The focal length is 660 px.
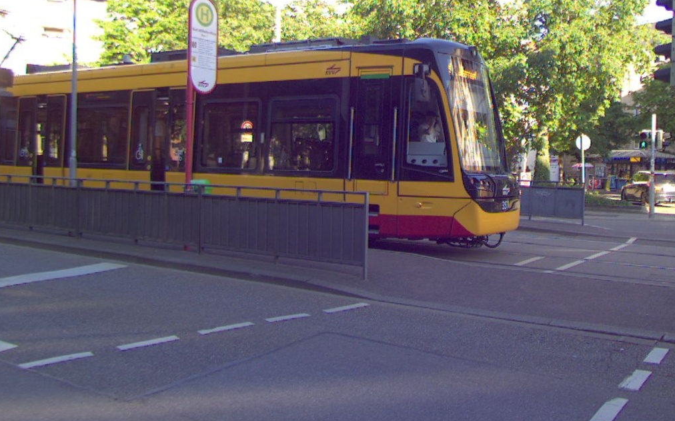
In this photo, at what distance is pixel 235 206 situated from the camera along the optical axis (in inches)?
358

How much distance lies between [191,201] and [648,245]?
797 cm

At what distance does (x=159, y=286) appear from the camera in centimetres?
757

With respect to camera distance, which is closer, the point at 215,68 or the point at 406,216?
the point at 406,216

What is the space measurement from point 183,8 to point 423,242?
17.4 feet

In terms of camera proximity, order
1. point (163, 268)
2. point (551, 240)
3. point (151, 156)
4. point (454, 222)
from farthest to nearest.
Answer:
point (151, 156) → point (551, 240) → point (454, 222) → point (163, 268)

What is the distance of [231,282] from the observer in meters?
7.66

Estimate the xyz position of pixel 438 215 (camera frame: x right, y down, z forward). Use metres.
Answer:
(1.55, 0.08, 9.93)

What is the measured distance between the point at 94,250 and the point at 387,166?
14.7 feet

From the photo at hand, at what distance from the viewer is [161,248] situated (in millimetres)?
9476

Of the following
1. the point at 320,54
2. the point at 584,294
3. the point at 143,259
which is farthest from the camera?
the point at 320,54

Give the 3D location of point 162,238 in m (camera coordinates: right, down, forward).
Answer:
(-2.66, 0.40, 10.40)

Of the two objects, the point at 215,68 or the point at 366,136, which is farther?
the point at 215,68

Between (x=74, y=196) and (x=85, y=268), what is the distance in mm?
2922

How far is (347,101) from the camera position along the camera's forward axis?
413 inches

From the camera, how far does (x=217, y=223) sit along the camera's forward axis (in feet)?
30.6

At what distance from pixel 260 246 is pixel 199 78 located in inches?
108

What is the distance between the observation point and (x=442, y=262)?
8.76 metres

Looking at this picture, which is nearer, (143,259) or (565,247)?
(143,259)

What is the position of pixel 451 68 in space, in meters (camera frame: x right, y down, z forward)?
(1.86, -2.23, 10.47)

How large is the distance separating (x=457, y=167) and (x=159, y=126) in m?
7.14

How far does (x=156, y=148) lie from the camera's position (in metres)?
16.7

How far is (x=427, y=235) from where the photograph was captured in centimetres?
1237
